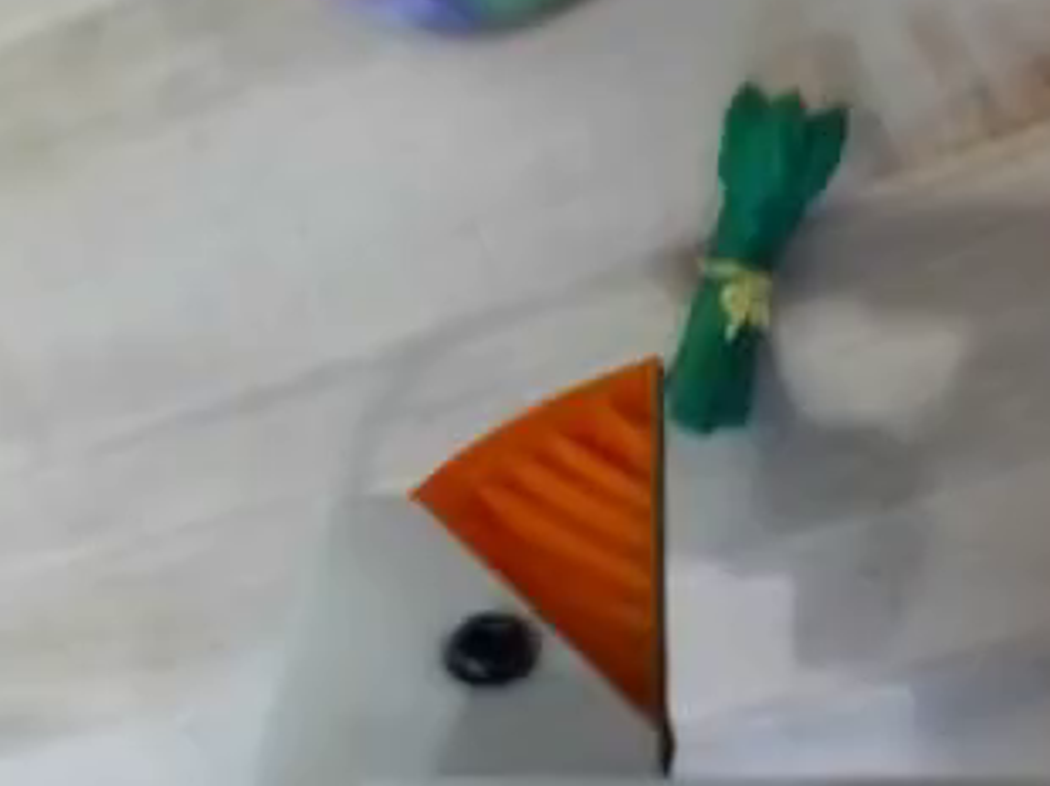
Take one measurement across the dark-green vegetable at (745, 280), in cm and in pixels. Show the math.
Actual span ≈ 9.5 cm
Edges: (708, 432), (793, 93)
Apparent span = √((793 - 708)² + (432 - 93)²) = 349 px
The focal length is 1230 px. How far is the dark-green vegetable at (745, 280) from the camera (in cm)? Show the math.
Distance = focal length × actual span / apparent span = 1230 × 9.5 / 349 = 33.5 cm
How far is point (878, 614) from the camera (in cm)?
35.4
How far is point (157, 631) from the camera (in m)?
0.401
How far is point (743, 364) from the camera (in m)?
0.344
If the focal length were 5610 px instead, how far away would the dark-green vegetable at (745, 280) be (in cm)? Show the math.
Distance = focal length × actual span / apparent span = 5610 × 9.5 / 349 = 152.7 cm
